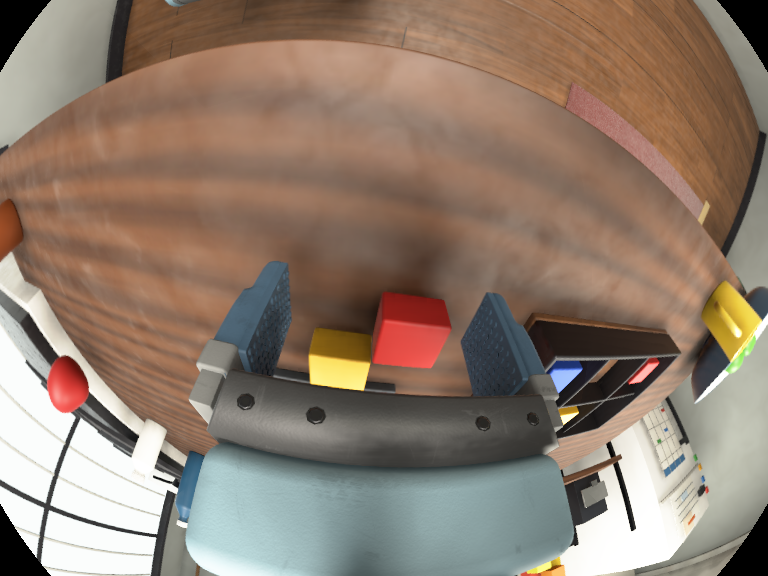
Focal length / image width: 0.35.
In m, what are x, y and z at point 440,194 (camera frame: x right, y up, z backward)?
(0.028, 0.046, -0.123)

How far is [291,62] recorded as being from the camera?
0.082 metres

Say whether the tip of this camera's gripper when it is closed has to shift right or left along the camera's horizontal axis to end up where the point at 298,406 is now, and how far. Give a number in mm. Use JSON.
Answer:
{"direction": "left", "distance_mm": 21}

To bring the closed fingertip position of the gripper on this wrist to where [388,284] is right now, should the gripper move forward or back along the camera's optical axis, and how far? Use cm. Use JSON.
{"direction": "forward", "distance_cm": 2.6}

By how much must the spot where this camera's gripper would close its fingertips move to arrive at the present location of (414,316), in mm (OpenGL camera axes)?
(16, -6, -15)

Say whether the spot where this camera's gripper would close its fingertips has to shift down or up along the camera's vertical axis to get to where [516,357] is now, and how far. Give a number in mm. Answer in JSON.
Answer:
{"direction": "down", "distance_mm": 17}

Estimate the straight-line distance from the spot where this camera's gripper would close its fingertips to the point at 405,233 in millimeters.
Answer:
40

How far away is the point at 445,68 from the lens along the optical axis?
8.5 centimetres

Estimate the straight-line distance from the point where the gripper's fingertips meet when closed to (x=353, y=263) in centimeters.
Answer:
3.4

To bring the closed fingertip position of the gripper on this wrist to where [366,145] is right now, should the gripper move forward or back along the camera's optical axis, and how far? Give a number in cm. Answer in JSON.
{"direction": "back", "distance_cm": 2.3}

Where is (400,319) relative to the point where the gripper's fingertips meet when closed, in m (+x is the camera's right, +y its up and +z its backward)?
(0.008, -0.007, -0.011)

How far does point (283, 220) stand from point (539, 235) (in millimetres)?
144

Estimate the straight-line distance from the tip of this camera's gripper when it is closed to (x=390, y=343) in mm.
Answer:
30

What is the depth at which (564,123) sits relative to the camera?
94 millimetres

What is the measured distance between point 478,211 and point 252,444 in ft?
0.442

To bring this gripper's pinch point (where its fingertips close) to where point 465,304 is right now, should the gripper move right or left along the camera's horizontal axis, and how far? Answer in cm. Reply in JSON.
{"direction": "right", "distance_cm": 5.3}

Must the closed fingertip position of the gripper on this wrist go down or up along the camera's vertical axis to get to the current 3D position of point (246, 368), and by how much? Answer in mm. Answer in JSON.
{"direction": "down", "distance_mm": 18}

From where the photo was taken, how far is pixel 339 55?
0.081m

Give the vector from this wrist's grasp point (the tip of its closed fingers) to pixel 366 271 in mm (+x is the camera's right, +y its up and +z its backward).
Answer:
(-10, 19, -20)

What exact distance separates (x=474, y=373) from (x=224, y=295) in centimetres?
16.6
